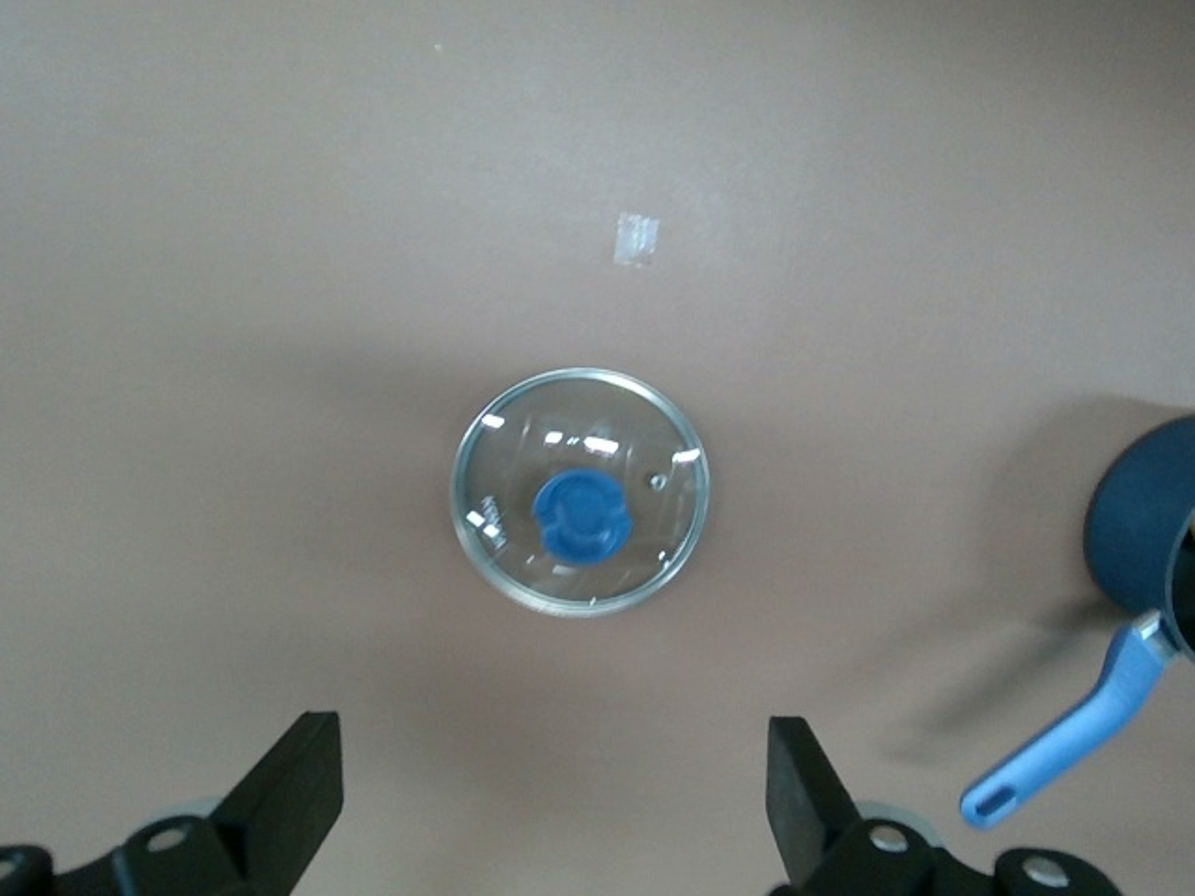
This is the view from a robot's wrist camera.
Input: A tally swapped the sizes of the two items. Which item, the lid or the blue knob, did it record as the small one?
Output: The lid.
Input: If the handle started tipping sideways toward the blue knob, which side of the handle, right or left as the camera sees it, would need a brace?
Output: Left.
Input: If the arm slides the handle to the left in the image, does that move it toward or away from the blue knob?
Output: Toward.
